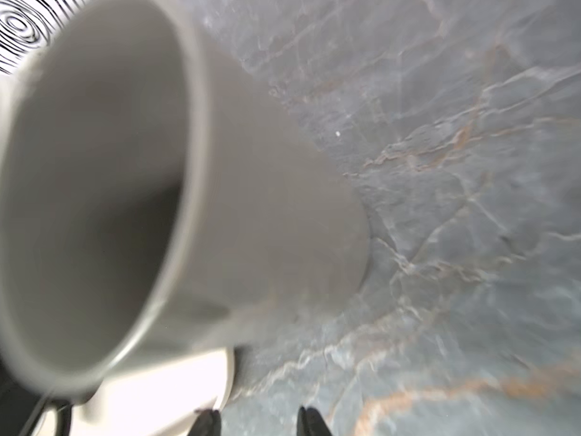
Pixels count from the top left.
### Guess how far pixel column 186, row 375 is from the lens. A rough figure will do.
Around 7 in.

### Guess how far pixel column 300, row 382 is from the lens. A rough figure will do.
Around 6 in.

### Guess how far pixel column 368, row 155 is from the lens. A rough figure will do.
Around 6 in.

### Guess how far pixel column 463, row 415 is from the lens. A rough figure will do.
Around 5 in.

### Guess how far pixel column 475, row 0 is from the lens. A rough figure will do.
Around 6 in.

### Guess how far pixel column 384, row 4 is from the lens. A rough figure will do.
Around 7 in.

